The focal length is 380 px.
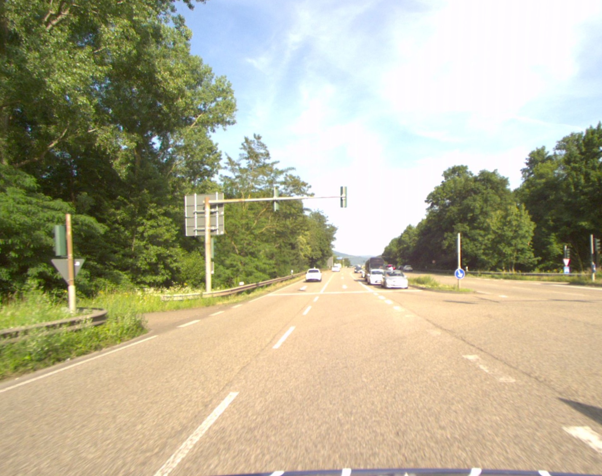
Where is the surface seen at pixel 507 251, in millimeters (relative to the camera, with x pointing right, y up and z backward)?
(28473, -1815, -49552)

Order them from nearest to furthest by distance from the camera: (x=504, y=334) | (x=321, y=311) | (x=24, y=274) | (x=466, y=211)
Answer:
(x=504, y=334) → (x=321, y=311) → (x=24, y=274) → (x=466, y=211)

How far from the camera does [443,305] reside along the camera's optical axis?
1494 centimetres

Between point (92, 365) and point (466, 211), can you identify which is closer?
point (92, 365)

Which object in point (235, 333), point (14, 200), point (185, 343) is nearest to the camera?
point (185, 343)

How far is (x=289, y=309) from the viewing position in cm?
1688

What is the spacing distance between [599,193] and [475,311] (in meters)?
47.7

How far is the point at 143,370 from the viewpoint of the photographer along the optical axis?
731 cm

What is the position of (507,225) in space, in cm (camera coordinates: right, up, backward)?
(2707, 161, -4744)

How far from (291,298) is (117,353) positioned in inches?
584

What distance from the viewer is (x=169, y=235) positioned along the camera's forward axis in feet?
118

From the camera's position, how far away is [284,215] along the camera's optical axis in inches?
1726

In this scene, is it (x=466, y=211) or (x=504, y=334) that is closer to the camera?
(x=504, y=334)

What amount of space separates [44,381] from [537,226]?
65651 mm

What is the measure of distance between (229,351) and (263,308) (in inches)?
378

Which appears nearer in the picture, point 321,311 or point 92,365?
point 92,365

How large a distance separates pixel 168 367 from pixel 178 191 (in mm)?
49836

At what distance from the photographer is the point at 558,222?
157 ft

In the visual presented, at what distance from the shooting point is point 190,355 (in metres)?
8.33

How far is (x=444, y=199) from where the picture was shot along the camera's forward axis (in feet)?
226

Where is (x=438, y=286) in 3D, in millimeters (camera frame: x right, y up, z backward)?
(9624, -3346, -25413)

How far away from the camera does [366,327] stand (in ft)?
34.5

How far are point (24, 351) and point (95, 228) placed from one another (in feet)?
69.5
